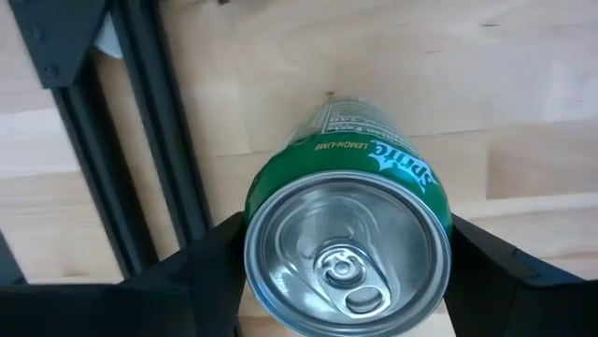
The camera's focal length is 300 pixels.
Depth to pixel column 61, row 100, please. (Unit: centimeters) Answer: Roughly 18.9 centimeters.
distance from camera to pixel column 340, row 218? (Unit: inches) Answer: It's about 3.1 inches away.
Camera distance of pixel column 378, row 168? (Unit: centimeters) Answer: Roughly 7.5 centimeters from the viewpoint.
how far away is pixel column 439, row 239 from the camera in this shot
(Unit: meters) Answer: I'd say 0.078 meters.
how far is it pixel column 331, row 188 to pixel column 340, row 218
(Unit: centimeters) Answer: Best guess: 0.9 centimeters.
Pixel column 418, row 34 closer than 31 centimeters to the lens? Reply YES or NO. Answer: YES.
